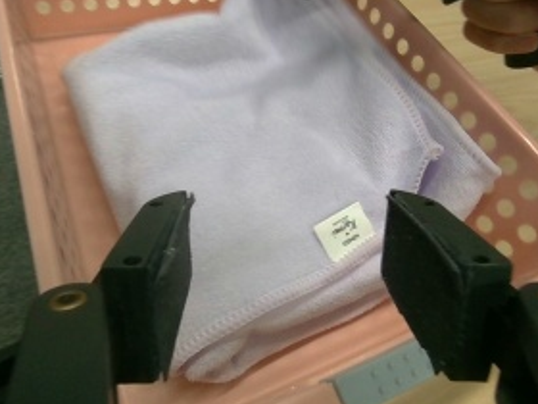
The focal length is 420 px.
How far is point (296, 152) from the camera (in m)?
0.230
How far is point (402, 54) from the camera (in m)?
0.247
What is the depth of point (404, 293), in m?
0.087
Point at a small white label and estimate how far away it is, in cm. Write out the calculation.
Location: (344, 227)
Opposite edges: (334, 214), (355, 248)
Span in pixels = sqrt((355 - 334)^2 + (248 - 214)^2) = 40 px
Real span: about 2.0 cm
Distance = focal length * real span / span in pixels = 420 * 2.0 / 40 = 21.0 cm
